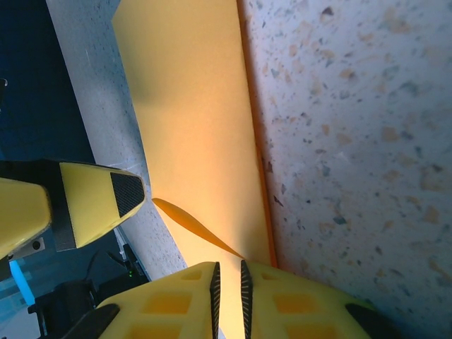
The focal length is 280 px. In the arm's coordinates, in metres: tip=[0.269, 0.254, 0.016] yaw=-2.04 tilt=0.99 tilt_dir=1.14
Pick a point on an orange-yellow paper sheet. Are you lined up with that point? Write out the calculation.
Orange-yellow paper sheet: at (181, 45)
Going straight down, the gripper lands at: (246, 266)
Offset right in the image ≈ -0.039 m
Offset up in the image ≈ 0.069 m
Image right, in the arm's axes = (cos(yaw), sin(yaw)) = (cos(-2.04), sin(-2.04)) = (-0.452, -0.892)
Image up, in the arm's axes = (-sin(yaw), cos(yaw)) = (0.892, -0.452)
Move = offset right × image right + offset up × image up = -0.039 × (-0.452, -0.892) + 0.069 × (0.892, -0.452) = (0.079, 0.004) m
New position = tip + move = (0.269, 0.254) + (0.079, 0.004) = (0.348, 0.258) m
Distance to move = √(0.079² + 0.004²) = 0.079 m
Lined up (within 0.02 m)? 0.079 ≥ 0.02, so no
